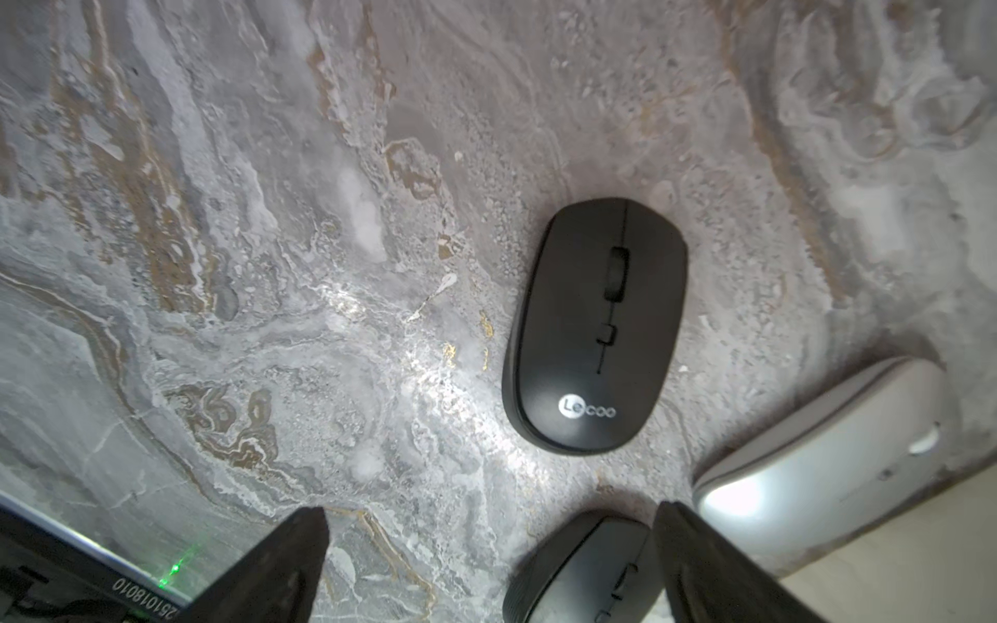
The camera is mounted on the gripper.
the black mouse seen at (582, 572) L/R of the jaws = Right.
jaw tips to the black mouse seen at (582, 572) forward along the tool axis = 3.5 cm.
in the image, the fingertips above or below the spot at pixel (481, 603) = Above.
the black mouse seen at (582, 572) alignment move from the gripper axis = 4.5 cm to the right, then 8.8 cm down.
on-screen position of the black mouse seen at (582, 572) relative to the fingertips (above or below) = Below.
